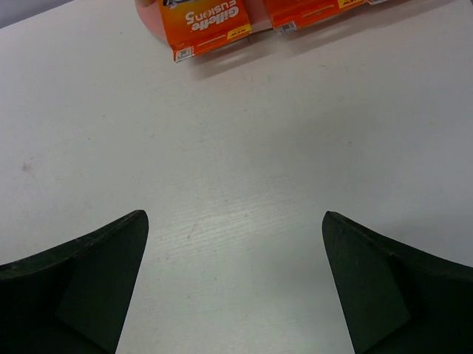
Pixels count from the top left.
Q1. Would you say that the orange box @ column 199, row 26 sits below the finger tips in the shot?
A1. No.

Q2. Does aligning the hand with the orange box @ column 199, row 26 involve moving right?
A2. No.

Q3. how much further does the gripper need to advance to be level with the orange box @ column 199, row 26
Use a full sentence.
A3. Depth-wise, along the approach, the orange box @ column 199, row 26 lies in front of the fingers by 27.7 centimeters.

